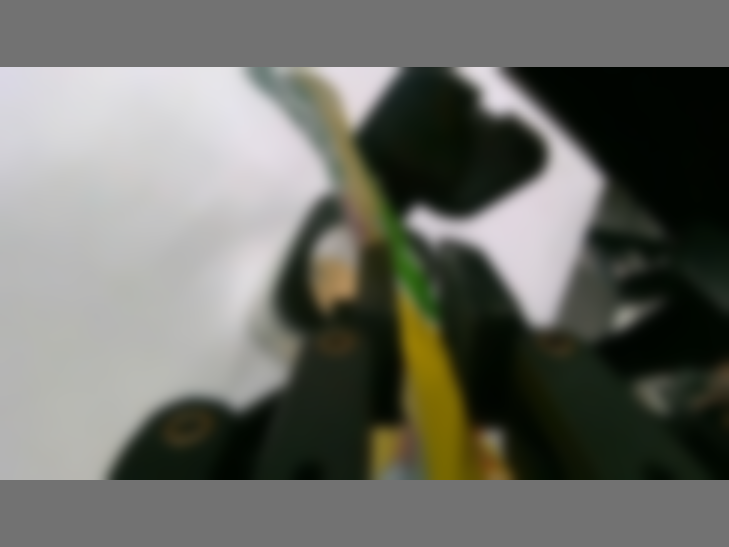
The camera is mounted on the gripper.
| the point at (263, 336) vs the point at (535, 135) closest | point at (535, 135) |
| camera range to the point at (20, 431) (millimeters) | 206 |
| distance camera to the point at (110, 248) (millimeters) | 242 |
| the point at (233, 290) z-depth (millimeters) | 265 |
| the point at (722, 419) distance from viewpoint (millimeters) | 61 |
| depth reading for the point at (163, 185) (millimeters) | 264 |
